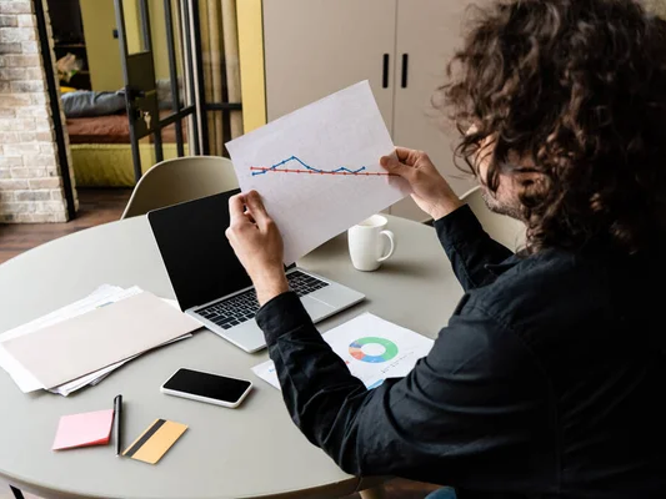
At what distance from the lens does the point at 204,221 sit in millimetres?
1205

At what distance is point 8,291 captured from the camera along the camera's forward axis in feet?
4.25

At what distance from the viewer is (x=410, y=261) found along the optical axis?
1417 millimetres

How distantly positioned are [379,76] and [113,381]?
7.86 ft

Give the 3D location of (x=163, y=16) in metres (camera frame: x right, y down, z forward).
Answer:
(-0.86, -1.18, 3.07)

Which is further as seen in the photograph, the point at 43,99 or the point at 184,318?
the point at 43,99

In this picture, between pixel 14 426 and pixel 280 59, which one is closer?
pixel 14 426

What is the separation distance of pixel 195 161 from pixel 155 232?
110 centimetres

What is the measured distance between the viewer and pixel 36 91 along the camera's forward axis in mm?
3515

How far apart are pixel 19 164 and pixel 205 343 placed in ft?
10.4

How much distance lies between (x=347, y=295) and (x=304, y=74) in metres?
2.07

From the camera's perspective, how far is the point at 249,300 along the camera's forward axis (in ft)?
4.03

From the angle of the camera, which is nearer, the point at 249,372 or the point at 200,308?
the point at 249,372

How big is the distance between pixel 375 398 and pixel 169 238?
563mm

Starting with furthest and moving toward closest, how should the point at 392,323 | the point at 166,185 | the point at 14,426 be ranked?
the point at 166,185, the point at 392,323, the point at 14,426

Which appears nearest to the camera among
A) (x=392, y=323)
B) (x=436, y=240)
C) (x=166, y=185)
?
(x=392, y=323)

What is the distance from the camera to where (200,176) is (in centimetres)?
218

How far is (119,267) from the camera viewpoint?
4.57 feet

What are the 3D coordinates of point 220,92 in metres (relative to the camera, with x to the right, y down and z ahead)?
(-0.65, -0.91, 3.51)

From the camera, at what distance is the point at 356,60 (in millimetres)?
3018

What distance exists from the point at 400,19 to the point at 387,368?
7.68 ft

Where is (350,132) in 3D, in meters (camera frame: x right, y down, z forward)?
(0.03, -0.20, 1.06)

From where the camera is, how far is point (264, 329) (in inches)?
35.0
